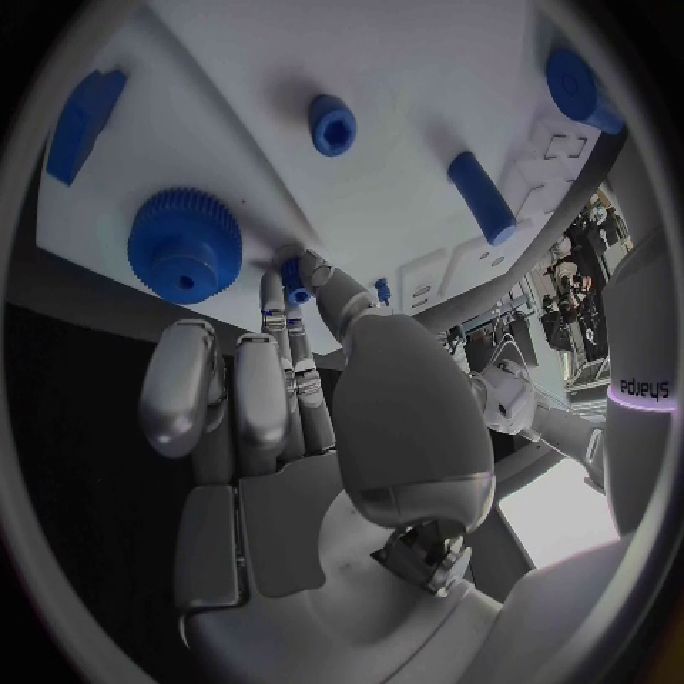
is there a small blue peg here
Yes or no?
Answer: Yes.
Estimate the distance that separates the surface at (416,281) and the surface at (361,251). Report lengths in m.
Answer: Roughly 0.091 m.
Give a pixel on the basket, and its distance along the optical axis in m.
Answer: I can't see the basket here.
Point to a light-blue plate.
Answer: No light-blue plate in view, so I can't say.
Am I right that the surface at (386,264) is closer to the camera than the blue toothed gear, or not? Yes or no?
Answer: No.
